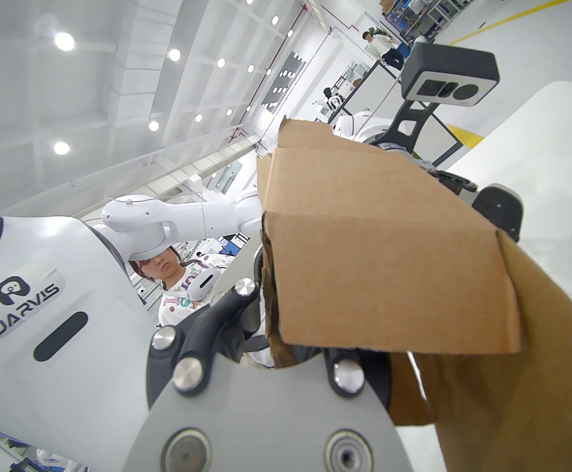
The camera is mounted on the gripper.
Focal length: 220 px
Guess how far pixel (72, 107) is from the lens.
Answer: 323.6 centimetres, roughly.
Guess how far pixel (349, 214) is from the lens.
Answer: 7.4 centimetres, roughly.
Guess how far pixel (389, 220) is from the lens.
Answer: 7.3 centimetres, roughly.
Guess how far pixel (269, 126) is from the lens.
Answer: 609.0 centimetres, roughly.
Guess how far pixel (458, 190) is from the lens.
Answer: 17.6 centimetres, roughly.
Guess how far pixel (71, 23) is from the lens.
Answer: 245.6 centimetres, roughly.
What's the camera's distance to pixel (426, 197)?
Answer: Roughly 8.3 centimetres from the viewpoint.
how far apart pixel (71, 23) and pixel (426, 197)
Answer: About 465.8 centimetres.
